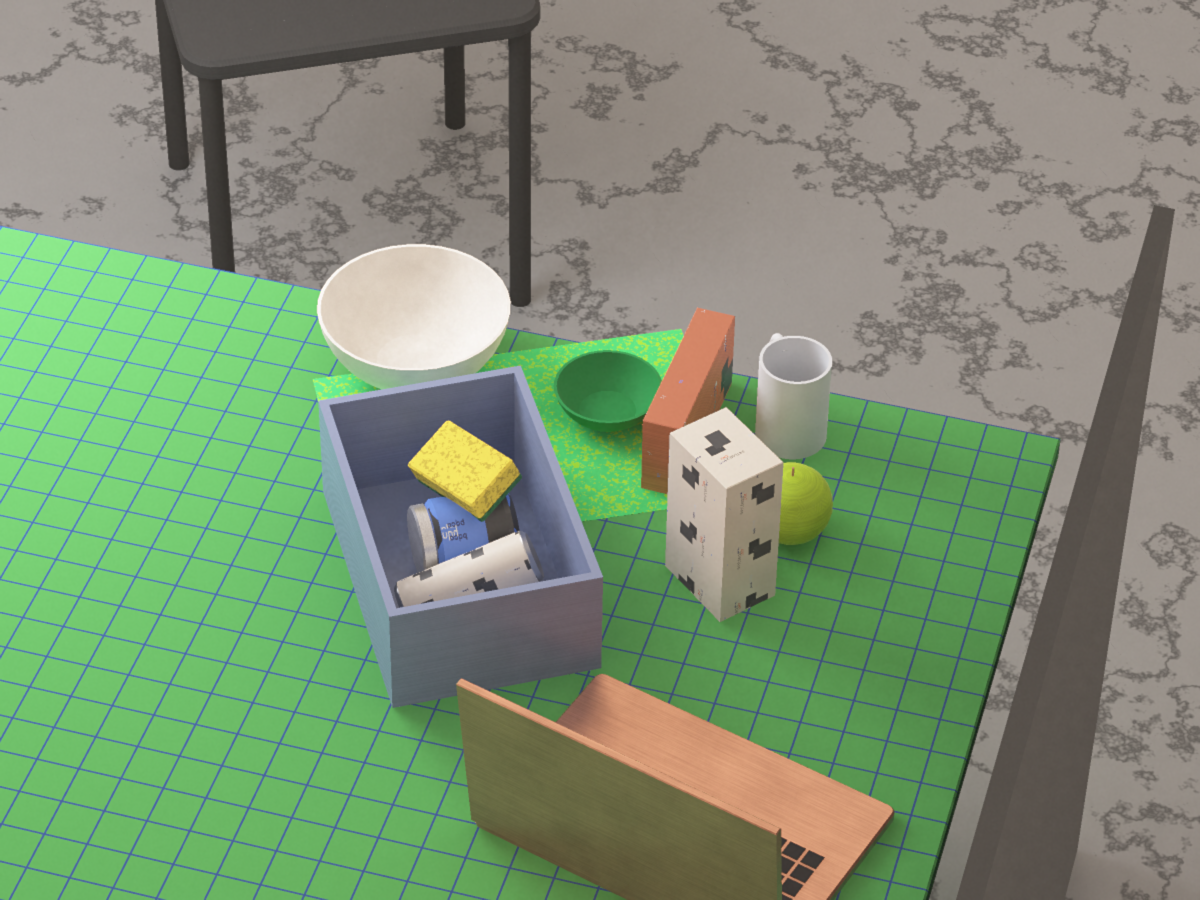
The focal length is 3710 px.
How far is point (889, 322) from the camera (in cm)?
477.0
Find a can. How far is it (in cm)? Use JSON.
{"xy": [474, 572], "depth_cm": 345.3}
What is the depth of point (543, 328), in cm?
475.2
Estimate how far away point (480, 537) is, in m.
3.500
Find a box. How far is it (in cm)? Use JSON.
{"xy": [687, 390], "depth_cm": 361.8}
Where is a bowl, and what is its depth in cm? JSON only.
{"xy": [606, 389], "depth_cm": 374.7}
